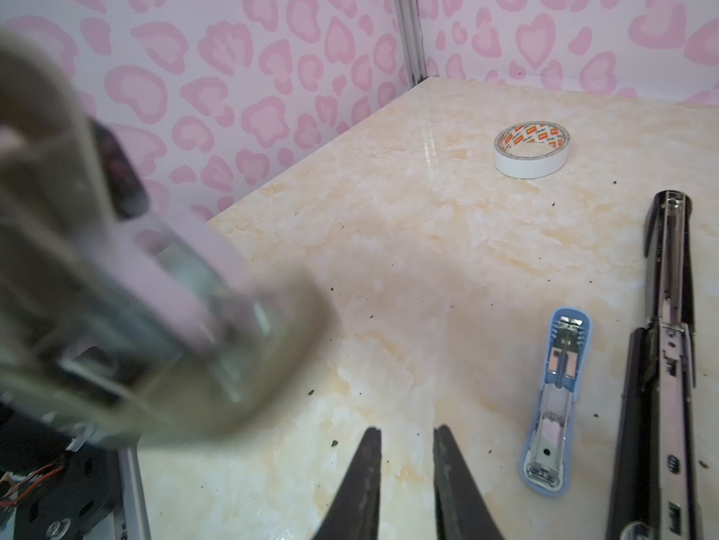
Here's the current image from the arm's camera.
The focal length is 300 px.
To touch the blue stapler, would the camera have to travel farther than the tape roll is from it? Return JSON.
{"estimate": "no"}
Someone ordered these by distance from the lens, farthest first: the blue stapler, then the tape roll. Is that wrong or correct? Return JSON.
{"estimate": "wrong"}
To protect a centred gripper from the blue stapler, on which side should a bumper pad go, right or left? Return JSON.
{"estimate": "right"}
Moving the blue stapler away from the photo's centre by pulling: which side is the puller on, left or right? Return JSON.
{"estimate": "right"}
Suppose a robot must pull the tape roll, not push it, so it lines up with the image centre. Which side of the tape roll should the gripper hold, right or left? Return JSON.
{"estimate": "left"}
